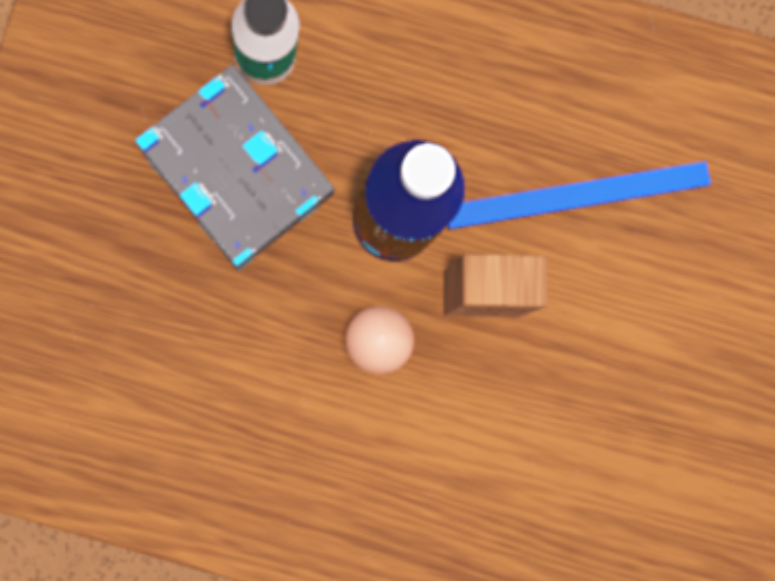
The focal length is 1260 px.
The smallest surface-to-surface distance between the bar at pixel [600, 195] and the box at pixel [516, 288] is 3.0cm.
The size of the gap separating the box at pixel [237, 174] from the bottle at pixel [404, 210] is 1.8cm.
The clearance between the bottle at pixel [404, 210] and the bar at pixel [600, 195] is 0.7cm.
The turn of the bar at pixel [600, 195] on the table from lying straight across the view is 10 deg.
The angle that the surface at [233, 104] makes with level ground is 0 deg.
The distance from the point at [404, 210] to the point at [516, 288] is 11.2cm.
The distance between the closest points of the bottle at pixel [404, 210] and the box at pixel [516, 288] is 2.1cm.
